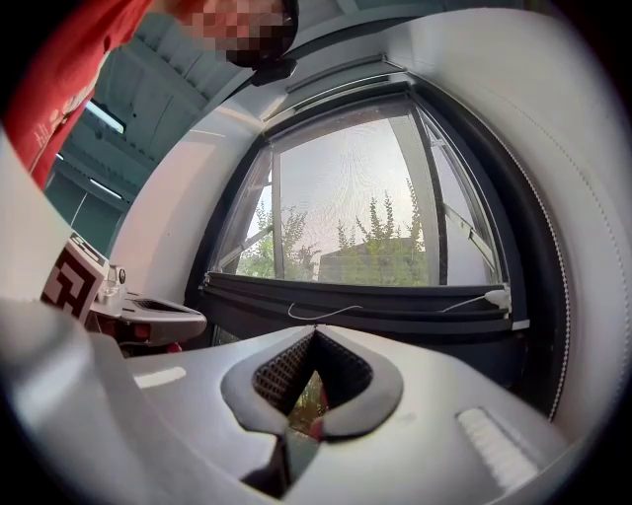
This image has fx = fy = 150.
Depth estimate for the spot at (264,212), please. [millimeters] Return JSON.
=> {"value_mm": 664}
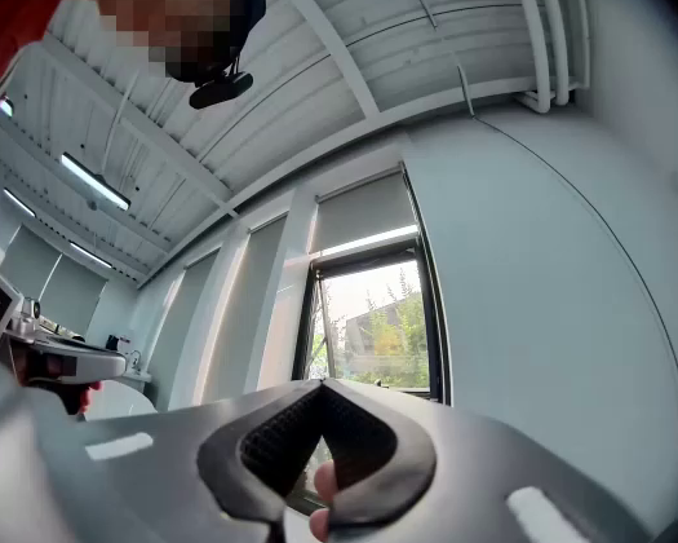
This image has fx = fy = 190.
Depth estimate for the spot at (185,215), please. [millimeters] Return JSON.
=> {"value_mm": 2260}
